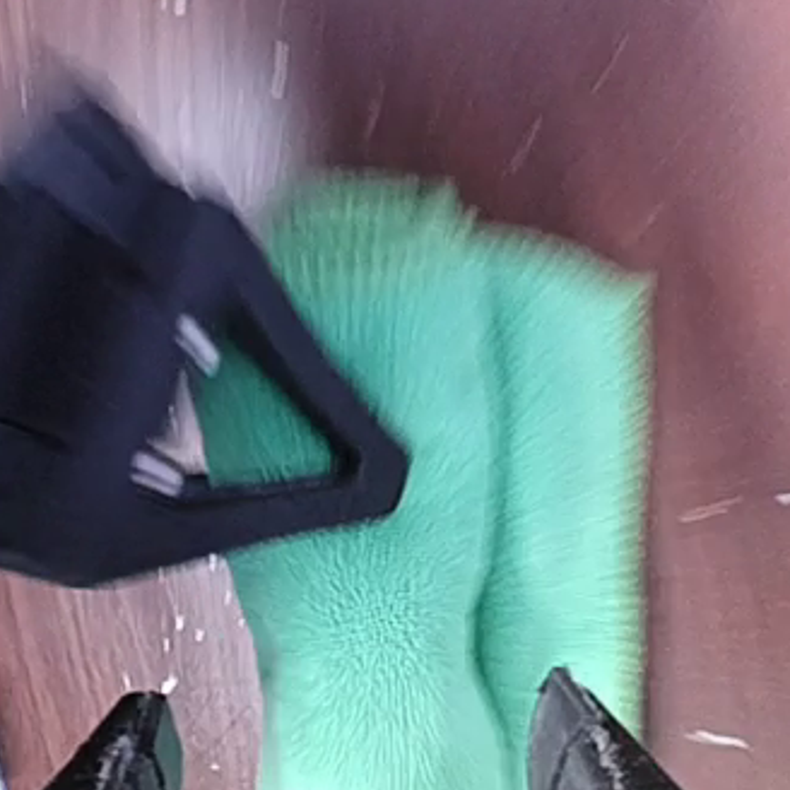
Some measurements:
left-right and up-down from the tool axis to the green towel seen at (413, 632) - 14 mm right, 51 mm down.
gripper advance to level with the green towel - 65 mm.
